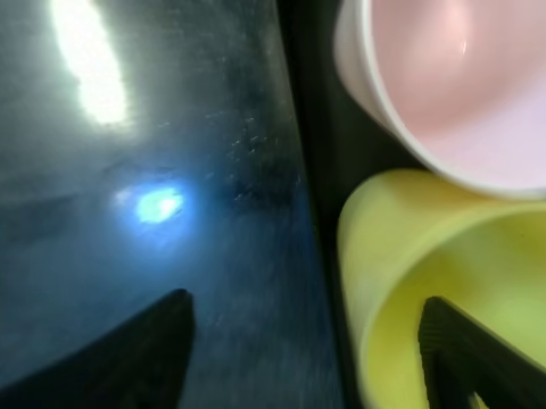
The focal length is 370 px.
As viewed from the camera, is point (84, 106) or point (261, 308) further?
point (261, 308)

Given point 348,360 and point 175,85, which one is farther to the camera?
point 348,360

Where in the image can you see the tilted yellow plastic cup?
(501,295)

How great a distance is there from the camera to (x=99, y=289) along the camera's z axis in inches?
6.80

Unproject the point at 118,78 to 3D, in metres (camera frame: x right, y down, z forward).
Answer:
(-0.061, -0.050, 0.148)

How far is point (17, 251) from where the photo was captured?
0.164 m

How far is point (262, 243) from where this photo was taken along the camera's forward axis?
174 millimetres

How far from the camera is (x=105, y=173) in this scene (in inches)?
6.26

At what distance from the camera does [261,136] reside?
16.1 centimetres

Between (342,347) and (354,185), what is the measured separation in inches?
3.49

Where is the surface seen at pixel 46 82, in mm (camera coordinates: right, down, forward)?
(-88, -47, 145)

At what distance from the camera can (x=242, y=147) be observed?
0.531 ft

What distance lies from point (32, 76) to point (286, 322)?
153 millimetres

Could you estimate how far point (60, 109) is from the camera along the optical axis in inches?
5.91

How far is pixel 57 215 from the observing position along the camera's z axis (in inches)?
6.38

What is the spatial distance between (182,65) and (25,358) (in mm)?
155

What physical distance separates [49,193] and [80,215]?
1.5cm
